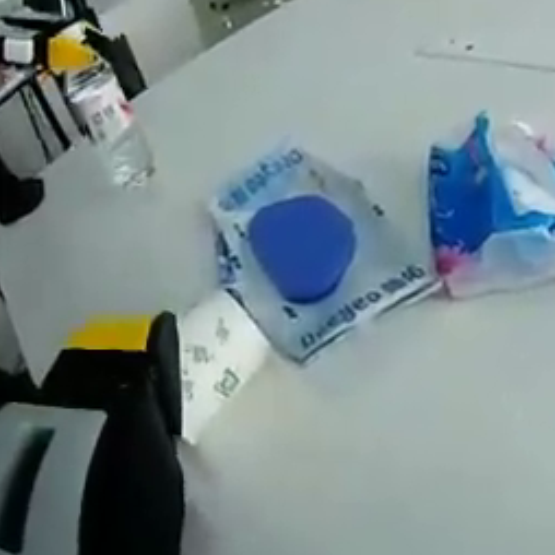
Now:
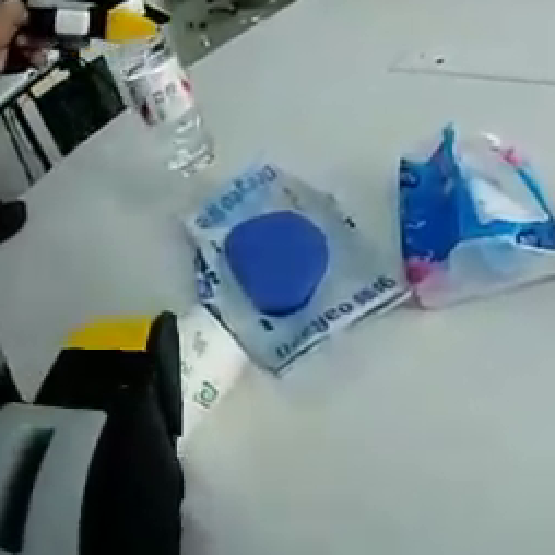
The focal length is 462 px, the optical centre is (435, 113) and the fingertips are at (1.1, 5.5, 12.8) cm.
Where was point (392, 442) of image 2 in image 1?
[416, 436]
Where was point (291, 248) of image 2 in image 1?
[316, 233]
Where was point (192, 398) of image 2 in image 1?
[212, 388]
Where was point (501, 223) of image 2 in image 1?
[536, 215]
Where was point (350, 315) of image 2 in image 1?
[378, 305]
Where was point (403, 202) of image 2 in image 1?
[432, 190]
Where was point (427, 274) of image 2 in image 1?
[456, 265]
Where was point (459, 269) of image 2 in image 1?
[492, 261]
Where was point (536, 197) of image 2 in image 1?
out of view
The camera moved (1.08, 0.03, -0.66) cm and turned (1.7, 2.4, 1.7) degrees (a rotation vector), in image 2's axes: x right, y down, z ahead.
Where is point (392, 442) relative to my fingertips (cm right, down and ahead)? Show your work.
Same point in image 1: (416, 436)
Lens distortion: too large to triangulate
Estimated depth ~ 20.9 cm
Right of the camera ~ -2.4 cm
Down from the camera ~ 18.4 cm
From the fingertips = (right, down, depth) - fingertips = (-2.4, 18.4, 20.9) - (1.1, 5.5, 12.8) = (-3.5, 12.9, 8.1) cm
Between the fingers? no
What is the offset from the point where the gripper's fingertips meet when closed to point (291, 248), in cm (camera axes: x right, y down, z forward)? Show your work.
Same point in image 1: (316, 233)
Lens distortion: too large to triangulate
Estimated depth ~ 34.3 cm
Right of the camera ~ -11.4 cm
Down from the camera ~ 10.7 cm
From the fingertips = (right, down, depth) - fingertips = (-11.4, 10.7, 34.3) - (1.1, 5.5, 12.8) = (-12.5, 5.2, 21.5) cm
Between the fingers? no
